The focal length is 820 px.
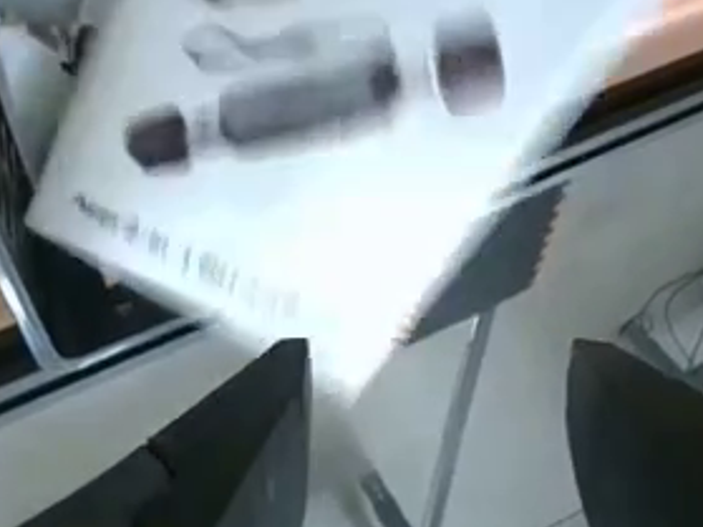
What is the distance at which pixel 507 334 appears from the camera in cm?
251.1

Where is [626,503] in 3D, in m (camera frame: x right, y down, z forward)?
(0.029, 0.026, 0.088)

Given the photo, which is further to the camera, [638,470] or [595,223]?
[595,223]

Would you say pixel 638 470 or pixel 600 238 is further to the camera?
pixel 600 238

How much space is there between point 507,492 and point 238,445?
384.7 cm

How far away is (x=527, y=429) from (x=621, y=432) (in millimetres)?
3295

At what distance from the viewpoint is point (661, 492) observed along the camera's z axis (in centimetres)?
8.0

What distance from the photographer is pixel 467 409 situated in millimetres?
2779

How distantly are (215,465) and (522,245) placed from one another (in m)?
2.164

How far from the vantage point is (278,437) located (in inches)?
3.15

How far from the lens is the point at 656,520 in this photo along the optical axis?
0.265 ft

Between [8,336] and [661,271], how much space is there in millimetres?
2827

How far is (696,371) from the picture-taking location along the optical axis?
120.81 inches

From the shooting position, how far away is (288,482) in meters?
0.089

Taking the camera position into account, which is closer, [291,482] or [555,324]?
[291,482]

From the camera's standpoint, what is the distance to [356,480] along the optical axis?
2.693 m

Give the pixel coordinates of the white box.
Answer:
[359, 122]

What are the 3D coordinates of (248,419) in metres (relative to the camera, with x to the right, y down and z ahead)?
(-0.010, 0.015, 0.081)
